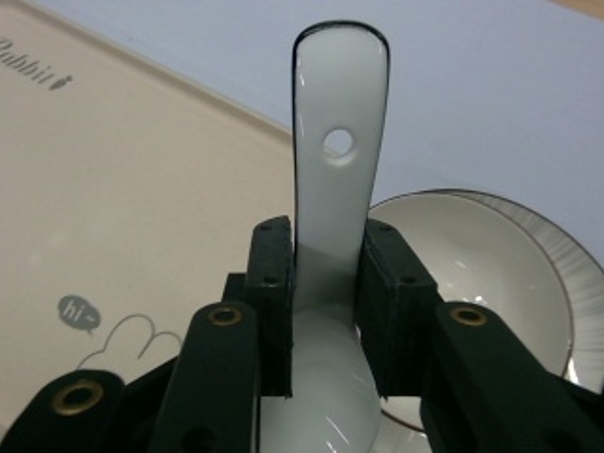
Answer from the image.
Operator: depth from camera for point (x=410, y=319)
Tell me briefly.
Robot: 7.2 cm.
Operator: What's the camera depth reading for point (x=182, y=97)? Tell me briefly.
Robot: Estimated at 31.6 cm.
Operator: Range to point (x=452, y=148)? Tell me briefly.
Robot: Looks like 30.4 cm.
Operator: depth of point (x=276, y=104)
Tell me briefly.
Robot: It's 31.6 cm away.
Operator: How far does the camera sit from point (x=78, y=297)? Tell me briefly.
Robot: About 26.0 cm.
Operator: Depth-wise, which is further back, point (x=531, y=167) or point (x=561, y=314)? Tell me briefly.
Robot: The farther one is point (x=531, y=167).
